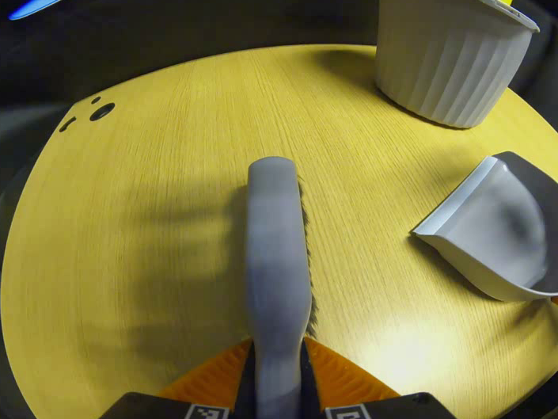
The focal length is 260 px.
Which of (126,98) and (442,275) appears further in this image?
(126,98)

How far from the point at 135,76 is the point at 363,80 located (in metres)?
0.378

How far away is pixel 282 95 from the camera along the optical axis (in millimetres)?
278

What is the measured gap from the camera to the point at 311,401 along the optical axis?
68 millimetres

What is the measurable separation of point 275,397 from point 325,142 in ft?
0.745

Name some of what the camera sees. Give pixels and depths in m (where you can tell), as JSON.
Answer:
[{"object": "dustpan", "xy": [506, 230]}, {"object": "desktop", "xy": [153, 257], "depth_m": 0.182}, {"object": "broom", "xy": [275, 257], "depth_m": 0.128}]

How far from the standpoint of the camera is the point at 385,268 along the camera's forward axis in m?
0.168

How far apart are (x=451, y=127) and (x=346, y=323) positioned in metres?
0.285

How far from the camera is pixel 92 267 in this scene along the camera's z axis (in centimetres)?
17.6

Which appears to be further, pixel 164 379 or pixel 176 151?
pixel 176 151

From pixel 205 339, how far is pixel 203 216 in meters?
0.107

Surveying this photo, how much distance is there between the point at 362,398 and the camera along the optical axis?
66mm

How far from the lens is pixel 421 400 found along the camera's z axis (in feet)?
0.177

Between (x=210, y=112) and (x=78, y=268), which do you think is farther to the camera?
(x=210, y=112)

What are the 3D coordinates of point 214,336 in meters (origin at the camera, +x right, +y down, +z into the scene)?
(-0.044, 0.097, 0.148)

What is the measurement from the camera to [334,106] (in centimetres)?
26.3

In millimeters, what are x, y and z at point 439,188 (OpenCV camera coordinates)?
(148, -25, 200)

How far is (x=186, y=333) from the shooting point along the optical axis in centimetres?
14.9
